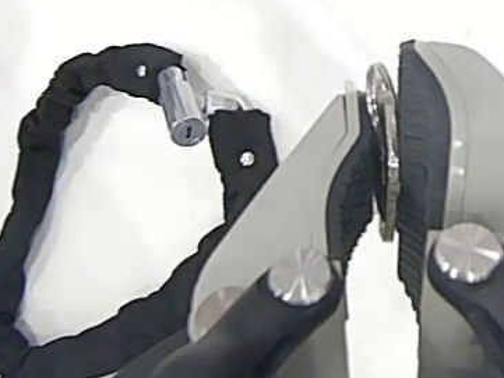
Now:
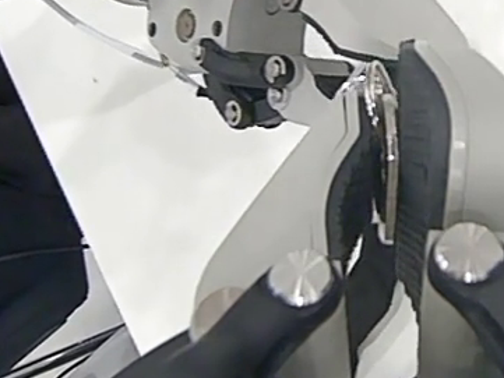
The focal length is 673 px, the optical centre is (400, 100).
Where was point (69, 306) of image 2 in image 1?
out of view
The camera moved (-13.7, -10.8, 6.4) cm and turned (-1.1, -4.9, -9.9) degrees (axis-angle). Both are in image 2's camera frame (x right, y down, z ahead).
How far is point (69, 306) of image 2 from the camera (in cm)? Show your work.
Match in image 1: out of view, so can't triangulate
Estimated depth ≈ 66.4 cm
